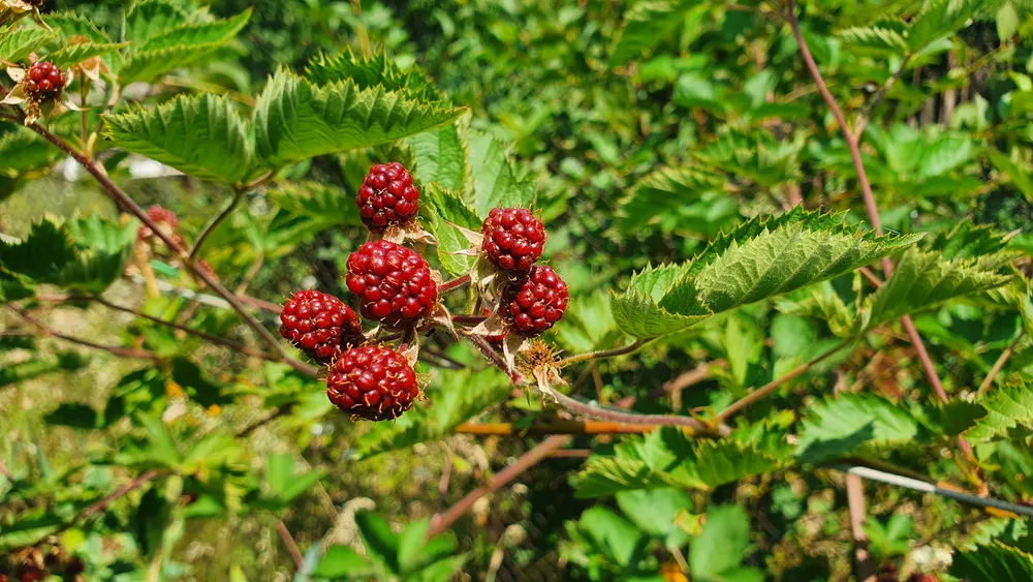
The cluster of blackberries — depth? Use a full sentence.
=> The camera sees the cluster of blackberries at a depth of 13.6cm.
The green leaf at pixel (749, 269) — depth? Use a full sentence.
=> The camera sees the green leaf at pixel (749, 269) at a depth of 13.7cm.
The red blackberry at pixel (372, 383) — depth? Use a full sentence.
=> The camera sees the red blackberry at pixel (372, 383) at a depth of 13.3cm.
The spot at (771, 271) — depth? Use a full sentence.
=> The camera sees the spot at (771, 271) at a depth of 13.7cm.
